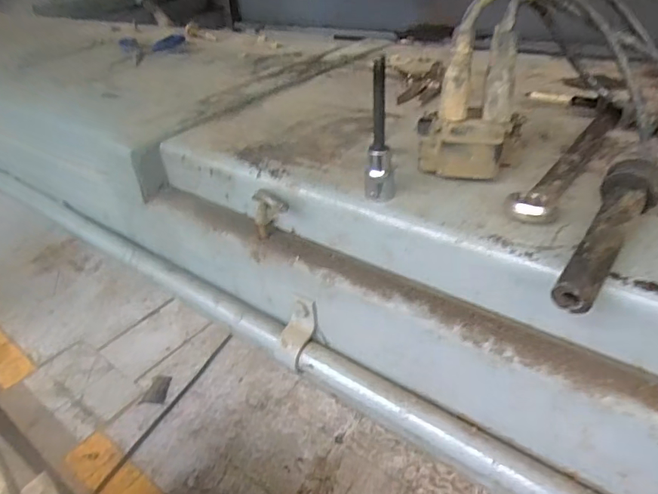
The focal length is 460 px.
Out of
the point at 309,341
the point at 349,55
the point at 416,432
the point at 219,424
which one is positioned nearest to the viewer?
the point at 416,432

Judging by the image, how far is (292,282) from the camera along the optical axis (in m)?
0.394

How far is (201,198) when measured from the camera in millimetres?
460

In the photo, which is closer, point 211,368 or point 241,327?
point 241,327

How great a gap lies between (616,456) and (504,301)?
106mm

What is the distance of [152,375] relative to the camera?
6.463 ft

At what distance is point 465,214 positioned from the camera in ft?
1.047

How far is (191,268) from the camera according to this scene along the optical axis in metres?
0.486

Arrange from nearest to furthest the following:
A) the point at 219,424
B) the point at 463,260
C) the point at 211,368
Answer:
the point at 463,260 < the point at 219,424 < the point at 211,368

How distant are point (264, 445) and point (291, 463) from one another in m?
0.131

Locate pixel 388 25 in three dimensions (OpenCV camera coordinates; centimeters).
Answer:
(23.1, -85.8, 179.1)

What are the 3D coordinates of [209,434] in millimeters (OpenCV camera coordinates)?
(-462, 723, 1767)

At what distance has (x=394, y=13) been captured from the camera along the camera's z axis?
68.48 inches

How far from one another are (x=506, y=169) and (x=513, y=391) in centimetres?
17.1

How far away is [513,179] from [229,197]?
0.248 metres

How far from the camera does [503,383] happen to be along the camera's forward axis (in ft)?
0.993

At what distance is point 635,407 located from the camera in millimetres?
256

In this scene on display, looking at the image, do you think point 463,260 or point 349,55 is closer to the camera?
point 463,260

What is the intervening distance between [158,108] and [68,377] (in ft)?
6.381

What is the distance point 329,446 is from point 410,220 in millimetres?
1562

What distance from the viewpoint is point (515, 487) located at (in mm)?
302

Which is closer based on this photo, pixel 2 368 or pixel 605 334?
pixel 605 334

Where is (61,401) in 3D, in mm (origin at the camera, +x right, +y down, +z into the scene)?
(-1161, 669, 1971)
